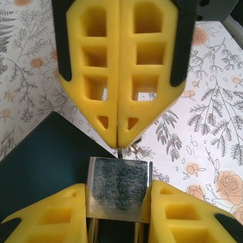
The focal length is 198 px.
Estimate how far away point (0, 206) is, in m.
0.10
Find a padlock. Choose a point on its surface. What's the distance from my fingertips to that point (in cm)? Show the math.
Where the fingertips would meet: at (117, 193), depth ≈ 9.4 cm
Padlock: at (119, 182), depth ≈ 8.4 cm
Ahead = object depth - fingertip depth = 8.4 - 9.4 = -1.0 cm
Right of the fingertips ≈ 0.1 cm
Down from the fingertips ≈ -0.8 cm
Straight-line distance = √(ahead² + right² + down²) = √((-1.0)² + 0.1² + (-0.8)²) = 1.3 cm
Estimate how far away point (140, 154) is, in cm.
23.2
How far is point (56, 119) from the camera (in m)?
0.12
